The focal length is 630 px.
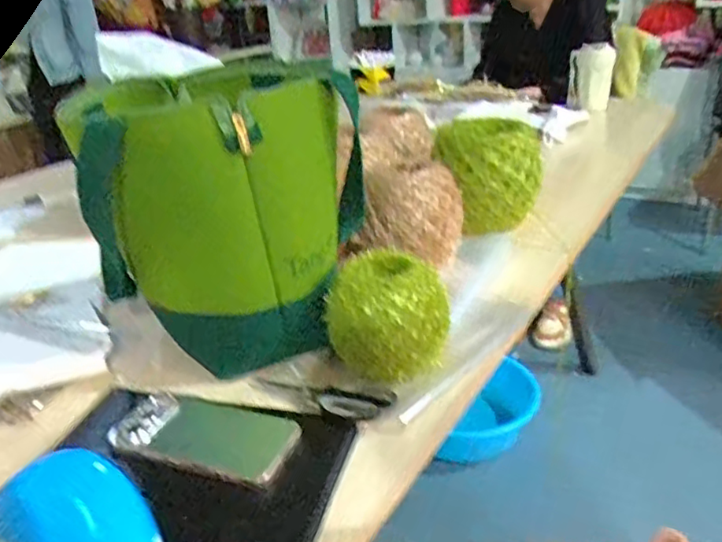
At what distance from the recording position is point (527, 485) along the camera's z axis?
1.602 meters

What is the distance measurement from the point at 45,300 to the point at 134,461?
33.9 centimetres

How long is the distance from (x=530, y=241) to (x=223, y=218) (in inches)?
18.13

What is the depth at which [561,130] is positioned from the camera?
4.600ft

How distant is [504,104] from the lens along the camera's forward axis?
1755mm

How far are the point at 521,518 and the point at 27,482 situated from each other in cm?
152.5

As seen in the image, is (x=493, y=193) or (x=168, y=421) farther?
(x=493, y=193)

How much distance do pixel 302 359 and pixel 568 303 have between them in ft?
4.935

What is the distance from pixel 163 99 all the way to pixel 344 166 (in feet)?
0.781

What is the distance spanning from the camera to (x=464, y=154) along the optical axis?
0.965 meters

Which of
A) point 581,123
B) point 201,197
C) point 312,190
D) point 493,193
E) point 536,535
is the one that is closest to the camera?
point 201,197

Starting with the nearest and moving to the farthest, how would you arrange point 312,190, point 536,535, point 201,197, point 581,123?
point 201,197 < point 312,190 < point 581,123 < point 536,535

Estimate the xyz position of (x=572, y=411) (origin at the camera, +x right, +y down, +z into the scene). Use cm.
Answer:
(55.6, 37.0, 167.5)

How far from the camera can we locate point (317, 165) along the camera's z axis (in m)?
0.694

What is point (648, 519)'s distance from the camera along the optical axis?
1.704 m

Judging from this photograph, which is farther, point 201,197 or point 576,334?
point 576,334

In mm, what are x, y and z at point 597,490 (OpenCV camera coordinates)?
(618, 573, 1667)

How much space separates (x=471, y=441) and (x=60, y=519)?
1371 mm

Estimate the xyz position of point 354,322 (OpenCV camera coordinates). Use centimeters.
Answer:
(-0.6, 5.0, 61.6)

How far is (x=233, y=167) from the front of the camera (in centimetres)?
59.3

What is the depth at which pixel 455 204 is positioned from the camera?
847mm

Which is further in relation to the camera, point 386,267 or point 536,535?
point 536,535

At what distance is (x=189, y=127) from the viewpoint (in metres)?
0.584
